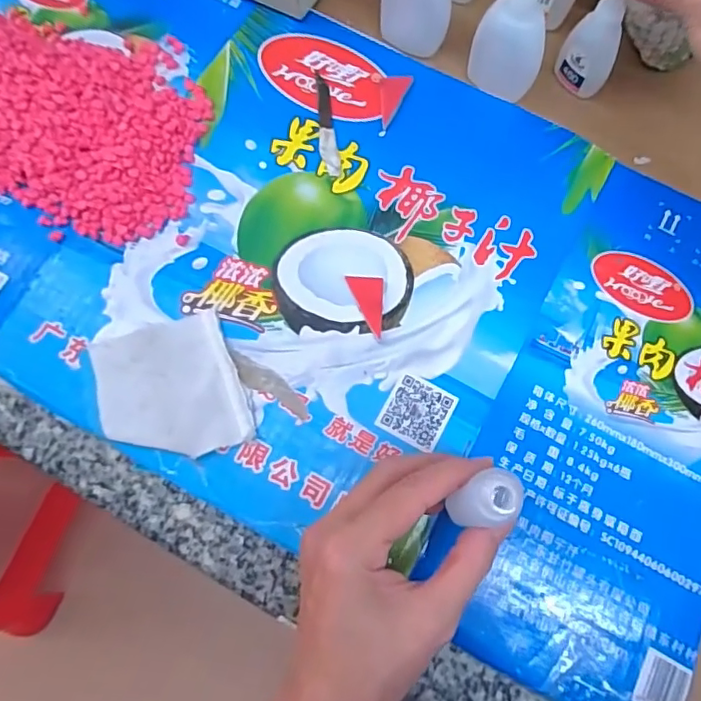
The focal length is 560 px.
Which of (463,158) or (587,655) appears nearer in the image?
(587,655)

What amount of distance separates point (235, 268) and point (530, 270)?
0.175m

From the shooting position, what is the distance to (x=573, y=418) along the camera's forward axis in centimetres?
30.7

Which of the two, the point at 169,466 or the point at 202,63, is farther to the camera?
the point at 202,63

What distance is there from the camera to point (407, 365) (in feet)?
1.044

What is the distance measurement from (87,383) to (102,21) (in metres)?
0.244

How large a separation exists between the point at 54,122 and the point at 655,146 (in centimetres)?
38.1

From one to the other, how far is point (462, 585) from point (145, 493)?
0.577 feet

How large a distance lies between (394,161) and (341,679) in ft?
0.902

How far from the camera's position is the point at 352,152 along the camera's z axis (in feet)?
1.140

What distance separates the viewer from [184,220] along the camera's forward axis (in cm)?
34.2

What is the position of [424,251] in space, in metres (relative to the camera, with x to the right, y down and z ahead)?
(0.045, -0.060, 0.332)

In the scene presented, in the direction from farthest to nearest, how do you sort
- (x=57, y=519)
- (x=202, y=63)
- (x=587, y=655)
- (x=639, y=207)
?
1. (x=57, y=519)
2. (x=202, y=63)
3. (x=639, y=207)
4. (x=587, y=655)

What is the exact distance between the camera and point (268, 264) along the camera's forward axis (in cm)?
33.4

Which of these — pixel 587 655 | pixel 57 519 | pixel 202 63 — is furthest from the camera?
pixel 57 519

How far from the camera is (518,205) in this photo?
334mm

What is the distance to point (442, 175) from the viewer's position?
34.2cm

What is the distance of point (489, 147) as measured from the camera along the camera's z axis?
34.3 centimetres

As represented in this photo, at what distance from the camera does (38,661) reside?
1056 mm

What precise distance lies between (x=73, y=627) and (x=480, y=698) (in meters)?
1.016

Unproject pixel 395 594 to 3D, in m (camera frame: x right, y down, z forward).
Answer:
(0.019, 0.100, 0.238)

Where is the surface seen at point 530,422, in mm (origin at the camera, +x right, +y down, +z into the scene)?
(101, 40, 308)
